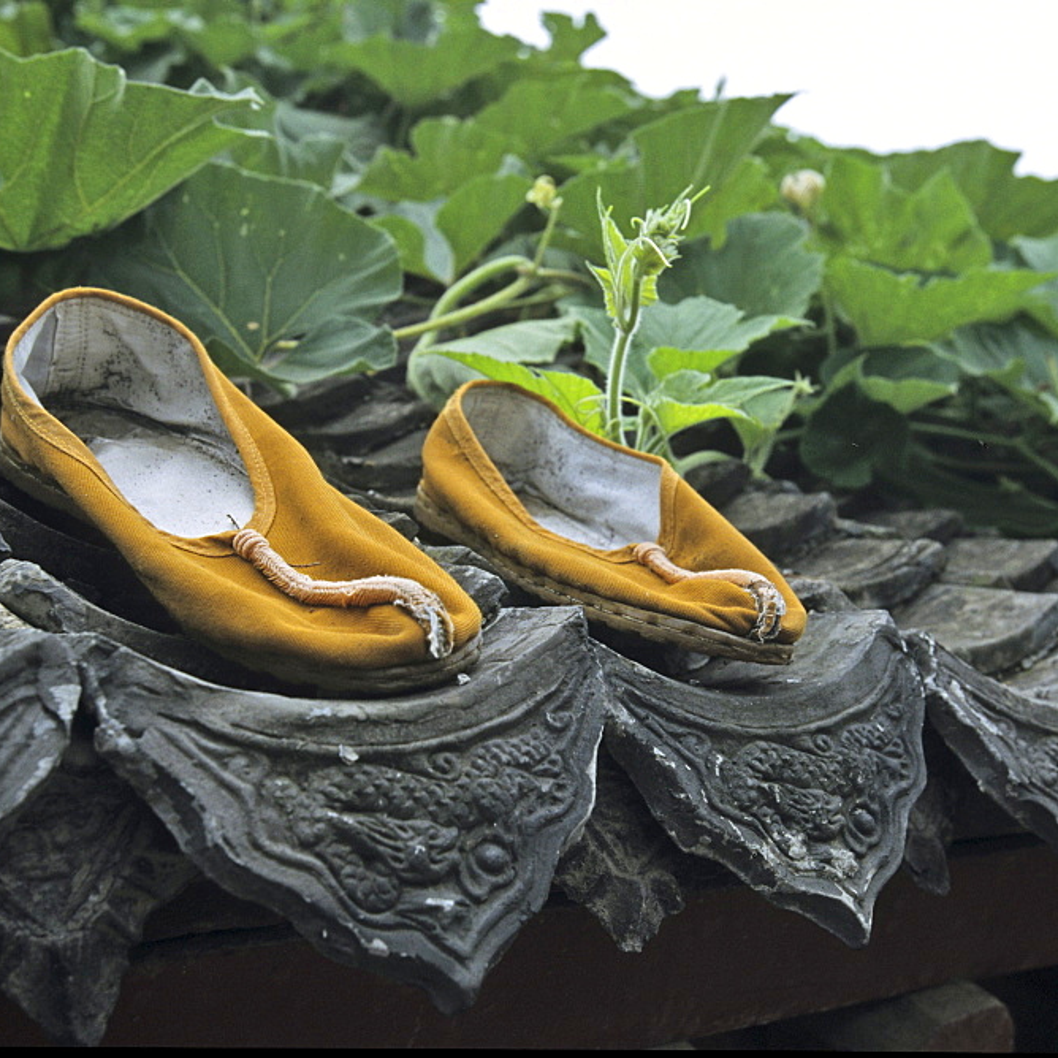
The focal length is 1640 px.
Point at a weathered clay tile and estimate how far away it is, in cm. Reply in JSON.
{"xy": [374, 797], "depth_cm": 59.1}
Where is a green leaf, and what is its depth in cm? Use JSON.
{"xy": [18, 144], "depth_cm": 85.7}
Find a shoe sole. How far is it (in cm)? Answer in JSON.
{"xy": [262, 664], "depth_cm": 63.4}
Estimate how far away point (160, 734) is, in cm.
57.3
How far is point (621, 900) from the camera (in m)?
0.662
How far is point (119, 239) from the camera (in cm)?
91.9
